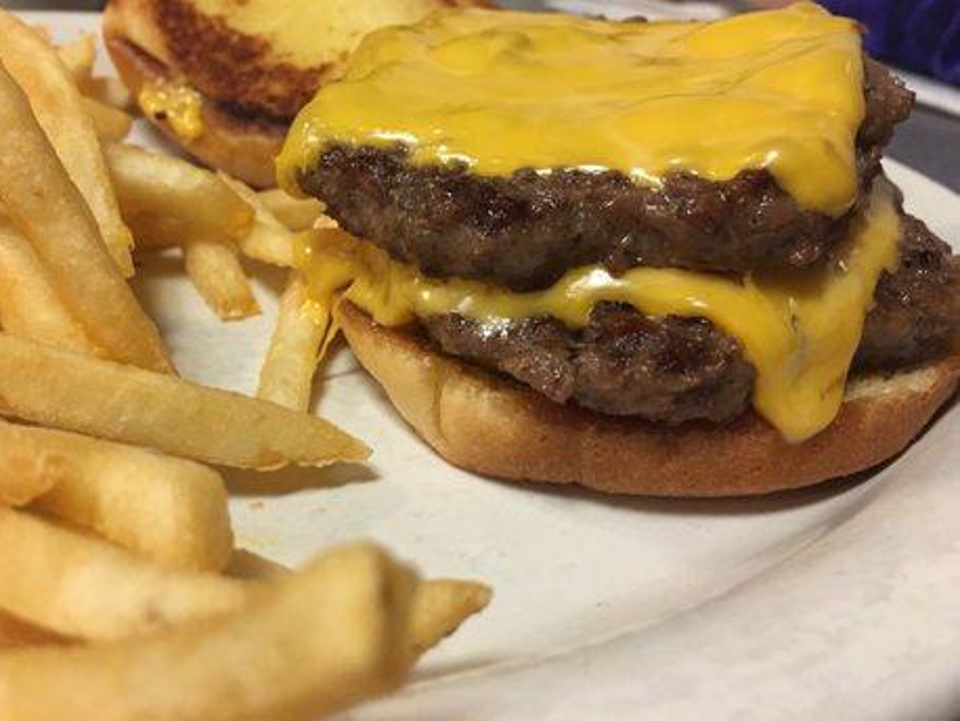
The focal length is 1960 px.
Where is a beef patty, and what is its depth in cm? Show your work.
Location: (585, 212)
Edge pixels: (338, 221), (862, 191)
Span in pixels = √((862 - 338)² + (221 - 191)²) = 525 px
Actual span ≈ 8.7 cm
Distance = focal length × actual span / span in pixels = 1960 × 8.7 / 525 = 32.5 cm
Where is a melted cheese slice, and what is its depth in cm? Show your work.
Location: (747, 307)
Edge pixels: (298, 265), (860, 323)
Span in pixels = √((860 - 298)² + (323 - 265)²) = 565 px
Actual span ≈ 9.4 cm
Distance = focal length × actual span / span in pixels = 1960 × 9.4 / 565 = 32.6 cm
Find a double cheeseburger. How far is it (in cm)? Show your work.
Location: (629, 250)
Edge pixels: (277, 162), (956, 325)
Span in pixels = √((956 - 277)² + (325 - 162)²) = 698 px
Actual span ≈ 11.8 cm
Distance = focal length × actual span / span in pixels = 1960 × 11.8 / 698 = 33.1 cm
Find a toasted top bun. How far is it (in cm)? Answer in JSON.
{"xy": [263, 22], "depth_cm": 46.1}
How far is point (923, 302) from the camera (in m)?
0.339
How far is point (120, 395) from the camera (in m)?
0.304
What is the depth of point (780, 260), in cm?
32.4
